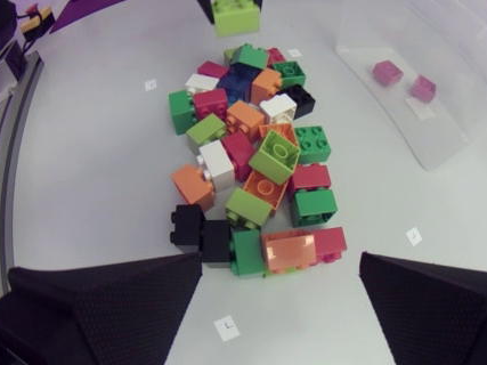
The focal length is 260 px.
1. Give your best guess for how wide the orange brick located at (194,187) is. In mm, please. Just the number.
22
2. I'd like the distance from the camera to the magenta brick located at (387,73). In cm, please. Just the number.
26.8
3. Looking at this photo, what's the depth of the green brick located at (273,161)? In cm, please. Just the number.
19.1
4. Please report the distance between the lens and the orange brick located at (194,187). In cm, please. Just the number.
19.3
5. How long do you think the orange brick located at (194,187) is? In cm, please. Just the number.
4.0
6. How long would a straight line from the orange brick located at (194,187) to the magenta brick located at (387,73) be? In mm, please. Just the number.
247
